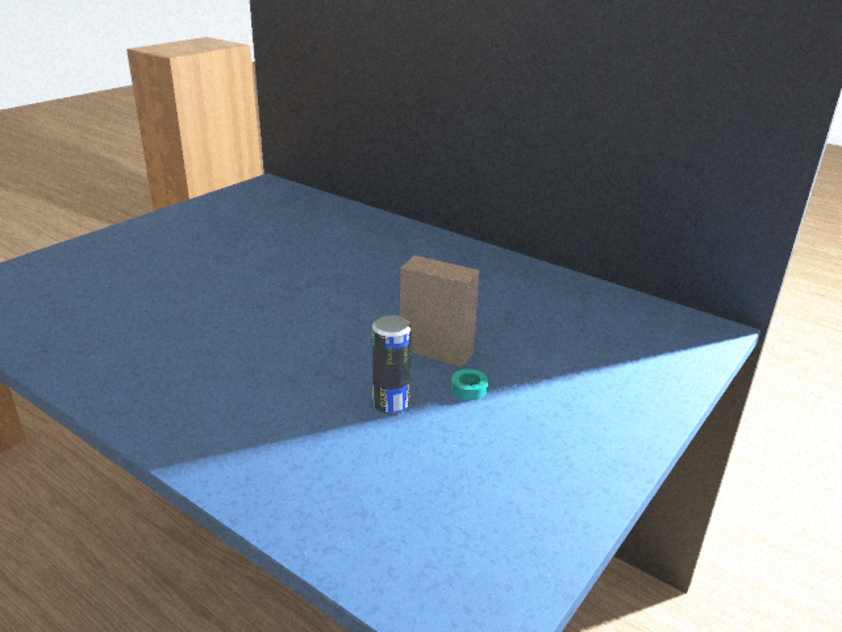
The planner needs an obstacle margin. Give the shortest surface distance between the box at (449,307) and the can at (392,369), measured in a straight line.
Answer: 0.11 meters
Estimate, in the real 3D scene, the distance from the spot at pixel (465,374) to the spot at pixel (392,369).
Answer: 0.15 meters
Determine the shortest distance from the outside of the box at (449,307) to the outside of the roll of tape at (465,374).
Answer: 0.03 meters
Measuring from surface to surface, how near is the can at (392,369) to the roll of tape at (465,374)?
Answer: 0.07 meters
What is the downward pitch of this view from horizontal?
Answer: 30 deg
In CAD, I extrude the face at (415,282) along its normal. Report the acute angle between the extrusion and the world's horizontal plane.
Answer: 0 deg
